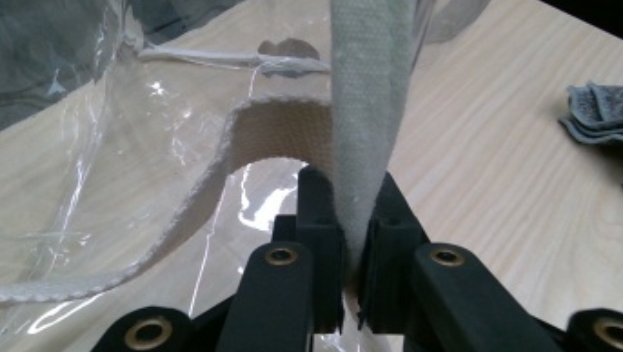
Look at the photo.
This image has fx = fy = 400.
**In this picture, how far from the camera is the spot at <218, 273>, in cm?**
It's about 22.9cm away.

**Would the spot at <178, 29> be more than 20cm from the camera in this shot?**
Yes

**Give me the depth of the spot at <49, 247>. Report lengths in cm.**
It's about 23.3cm away.

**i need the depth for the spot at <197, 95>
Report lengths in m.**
About 0.321m.

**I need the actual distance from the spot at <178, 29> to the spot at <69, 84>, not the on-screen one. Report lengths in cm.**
I get 10.6cm.

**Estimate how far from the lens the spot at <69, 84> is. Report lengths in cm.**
31.5cm or so.

